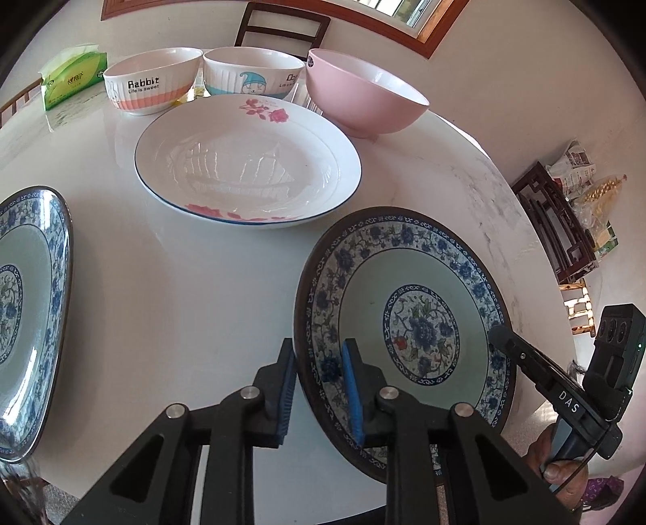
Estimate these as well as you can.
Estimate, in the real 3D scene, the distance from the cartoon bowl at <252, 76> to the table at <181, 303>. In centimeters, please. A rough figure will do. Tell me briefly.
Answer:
Straight line: 21 cm.
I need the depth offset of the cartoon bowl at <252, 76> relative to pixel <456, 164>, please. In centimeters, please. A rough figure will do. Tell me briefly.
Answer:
Approximately -19 cm.
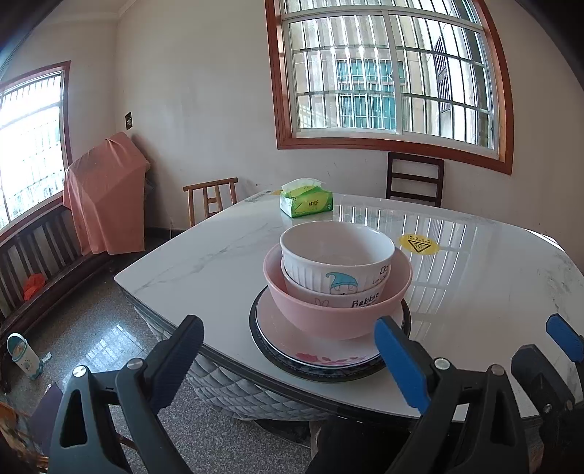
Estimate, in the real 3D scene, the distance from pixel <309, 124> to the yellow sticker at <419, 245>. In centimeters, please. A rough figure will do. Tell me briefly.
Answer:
Straight line: 129 cm.
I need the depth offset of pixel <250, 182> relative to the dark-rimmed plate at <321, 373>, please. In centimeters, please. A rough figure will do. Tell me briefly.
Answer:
Approximately 137 cm.
